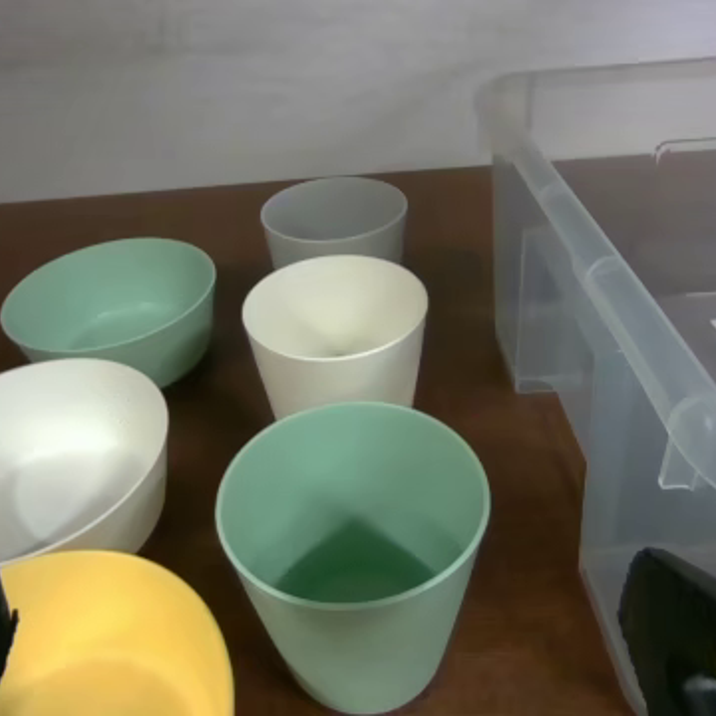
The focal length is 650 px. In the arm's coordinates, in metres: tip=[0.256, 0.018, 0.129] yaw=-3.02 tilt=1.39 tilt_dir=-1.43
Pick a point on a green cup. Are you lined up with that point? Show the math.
Green cup: at (353, 490)
Where the gripper would land if lowered straight down: below the image
Offset right in the image: about 0.002 m
Offset up in the image: about 0.101 m
Image right, in the arm's axes = (cos(yaw), sin(yaw)) = (cos(-3.02), sin(-3.02)) = (-0.993, -0.121)
Image up, in the arm's axes = (-sin(yaw), cos(yaw)) = (0.121, -0.993)
Move = offset right * image right + offset up * image up = 0.002 * (-0.993, -0.121) + 0.101 * (0.121, -0.993) = (0.010, -0.101) m
Target = tip + move = (0.256, 0.018) + (0.010, -0.101) = (0.266, -0.083) m
Distance to move = sqrt(0.010^2 + (-0.101)^2) = 0.101 m
Lined up (within 0.02 m)? 0.101 >= 0.02, so no
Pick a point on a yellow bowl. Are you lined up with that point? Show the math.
Yellow bowl: at (118, 653)
Where the gripper would land if lowered straight down: below the image
Offset right in the image: about -0.086 m
Offset up in the image: about 0.066 m
Image right, in the arm's axes = (cos(yaw), sin(yaw)) = (cos(-3.02), sin(-3.02)) = (-0.993, -0.121)
Image up, in the arm's axes = (-sin(yaw), cos(yaw)) = (0.121, -0.993)
Move = offset right * image right + offset up * image up = -0.086 * (-0.993, -0.121) + 0.066 * (0.121, -0.993) = (0.093, -0.055) m
Target = tip + move = (0.256, 0.018) + (0.093, -0.055) = (0.349, -0.037) m
Distance to move = sqrt(0.093^2 + (-0.055)^2) = 0.108 m
Lined up (within 0.02 m)? 0.108 >= 0.02, so no
